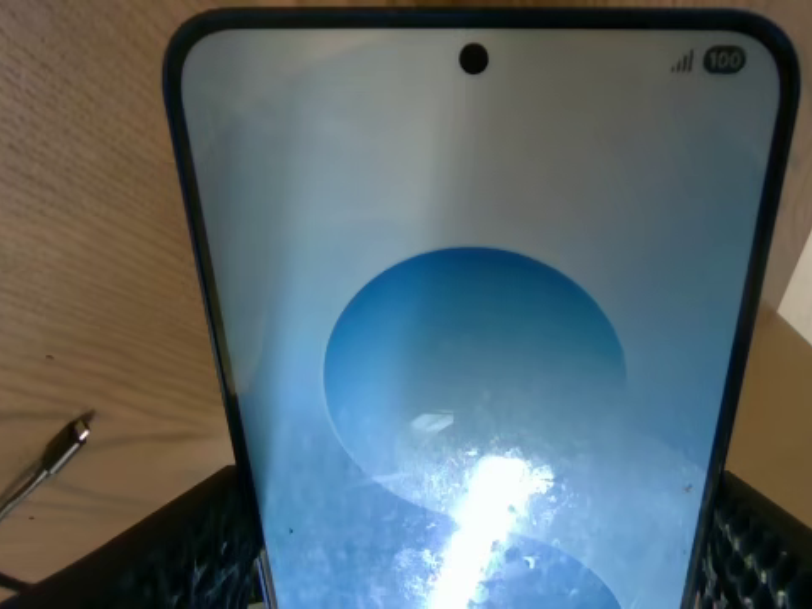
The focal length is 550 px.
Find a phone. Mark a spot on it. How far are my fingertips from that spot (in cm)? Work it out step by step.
Where the fingertips would meet: pixel (477, 500), depth ≈ 9.5 cm
Phone: pixel (481, 180), depth ≈ 7.0 cm
Ahead = object depth - fingertip depth = 7.0 - 9.5 = -2.5 cm
Right of the fingertips ≈ 0.1 cm
Down from the fingertips ≈ -5.0 cm
Straight-line distance = √(ahead² + right² + down²) = √((-2.5)² + 0.1² + (-5.0)²) = 5.6 cm
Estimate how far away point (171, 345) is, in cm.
25.8
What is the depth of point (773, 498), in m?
0.838
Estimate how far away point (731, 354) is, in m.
0.076
